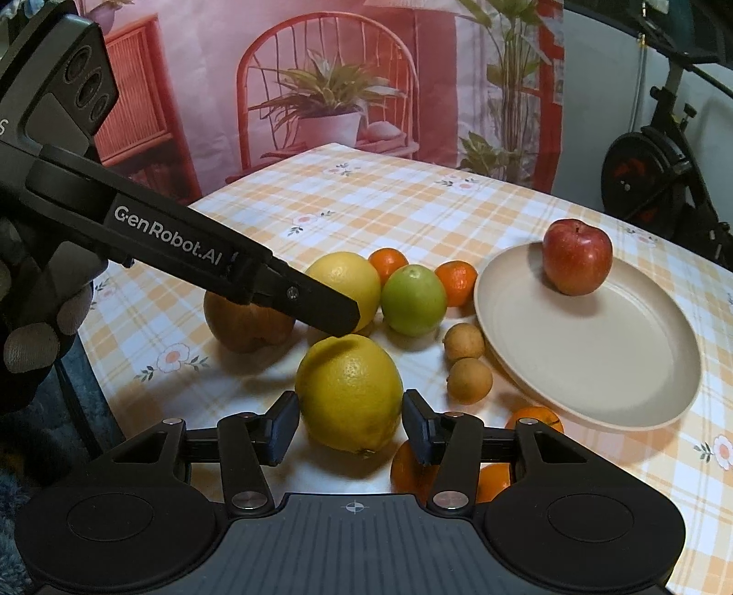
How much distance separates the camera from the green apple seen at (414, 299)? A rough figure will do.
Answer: It's about 21 cm away.
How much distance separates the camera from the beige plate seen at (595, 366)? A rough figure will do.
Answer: It's about 19 cm away.
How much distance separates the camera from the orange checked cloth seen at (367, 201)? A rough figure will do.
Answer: It's about 41 cm away.
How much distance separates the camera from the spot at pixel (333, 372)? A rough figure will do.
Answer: It's about 13 cm away.
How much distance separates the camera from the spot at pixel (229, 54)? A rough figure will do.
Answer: It's about 50 cm away.
